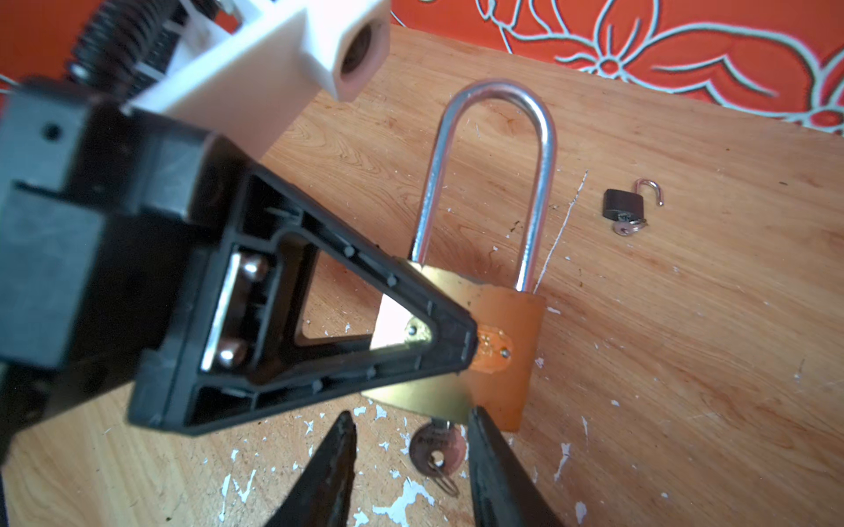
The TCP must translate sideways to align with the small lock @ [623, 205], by 8 inches to the right.
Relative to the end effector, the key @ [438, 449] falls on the right.
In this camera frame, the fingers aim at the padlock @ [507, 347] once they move up.
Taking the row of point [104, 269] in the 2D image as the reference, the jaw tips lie below it.
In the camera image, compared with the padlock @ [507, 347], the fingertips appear lower.
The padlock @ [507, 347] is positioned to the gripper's right.
